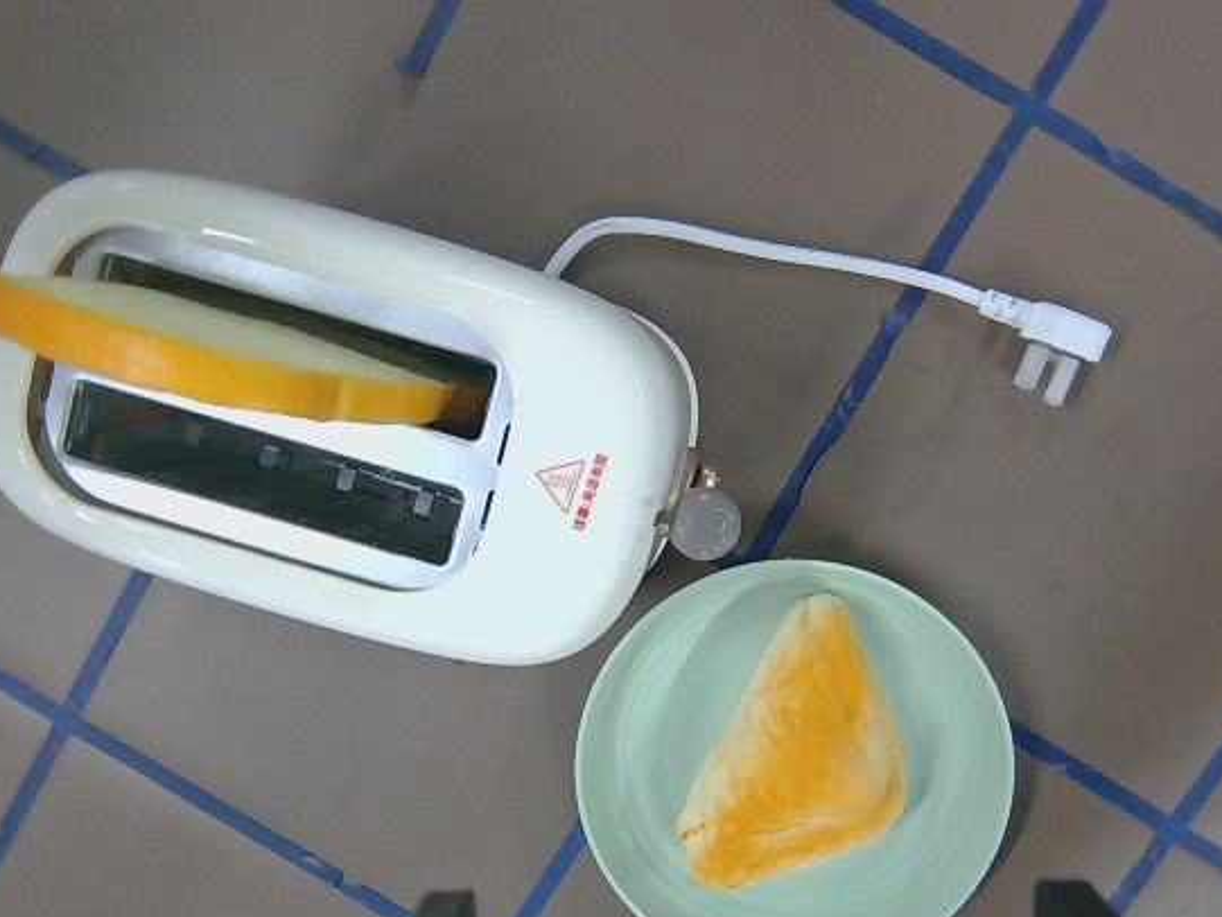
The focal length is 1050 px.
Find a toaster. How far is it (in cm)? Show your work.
Pixel: (491, 536)
Opposite edges: (305, 620), (417, 234)
Size in pixels = √((417 − 305)² + (620 − 234)²) = 402 px
Physical size ≈ 12.9 cm
Distance = focal length × physical size ÷ size in pixels = 1050 × 12.9 ÷ 402 = 33.7 cm
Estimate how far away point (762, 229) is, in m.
0.468
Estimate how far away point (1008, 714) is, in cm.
49.2
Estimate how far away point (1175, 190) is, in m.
0.457
